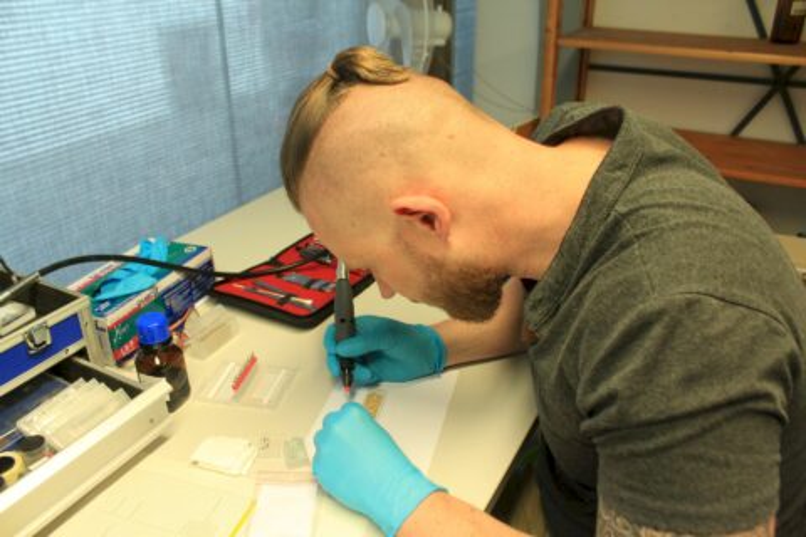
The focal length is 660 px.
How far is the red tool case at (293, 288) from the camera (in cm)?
112.7
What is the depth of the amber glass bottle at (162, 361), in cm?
88.5
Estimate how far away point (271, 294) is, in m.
1.113
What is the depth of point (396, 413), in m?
0.885
